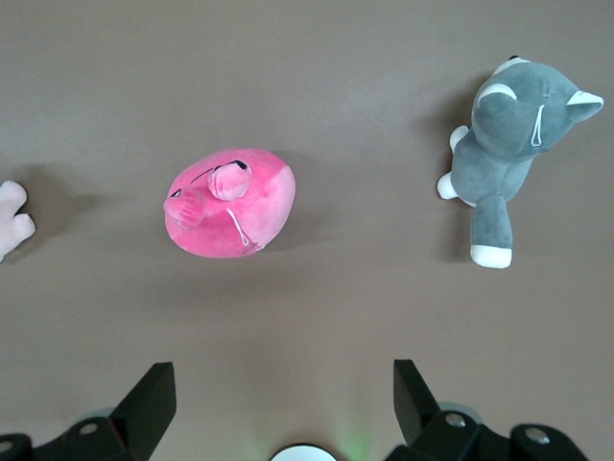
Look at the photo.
What's the depth of the pale pink-and-white puppy plush located at [11, 220] in this frame?
The range from the camera to the pale pink-and-white puppy plush located at [11, 220] is 584 mm.
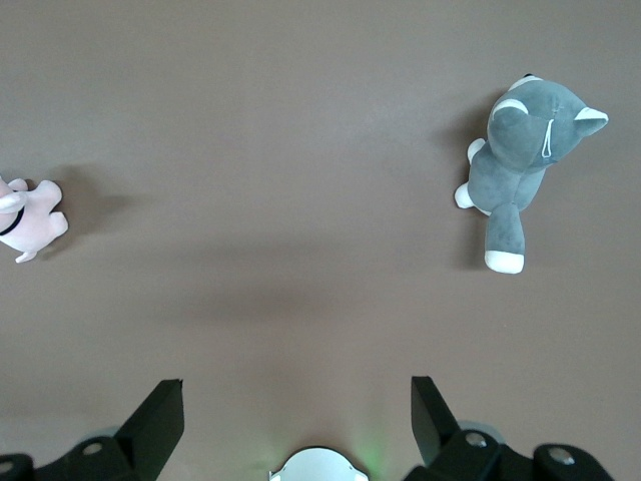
What's the depth of the husky located at [521, 151] in this frame?
The range from the camera to the husky located at [521, 151] is 495 mm.
